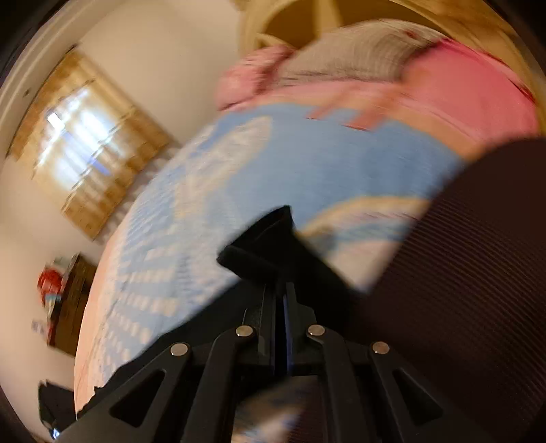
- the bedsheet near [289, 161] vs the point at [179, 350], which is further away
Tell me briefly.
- The bedsheet near [289, 161] sits farther back.
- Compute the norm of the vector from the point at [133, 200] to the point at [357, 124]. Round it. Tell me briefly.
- I get 248 cm.
